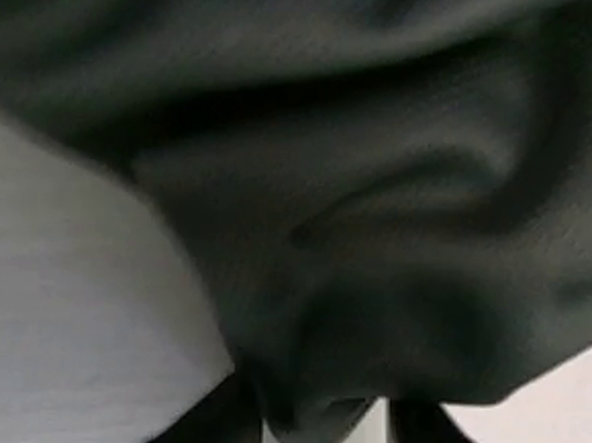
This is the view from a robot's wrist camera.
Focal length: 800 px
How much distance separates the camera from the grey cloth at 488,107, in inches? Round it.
5 in
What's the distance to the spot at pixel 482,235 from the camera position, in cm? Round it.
12 cm
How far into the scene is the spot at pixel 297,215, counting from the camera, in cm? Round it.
12 cm
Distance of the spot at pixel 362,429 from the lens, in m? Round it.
0.17 m
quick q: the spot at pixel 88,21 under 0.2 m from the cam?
yes
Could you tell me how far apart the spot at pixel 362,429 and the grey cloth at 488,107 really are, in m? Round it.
0.08 m
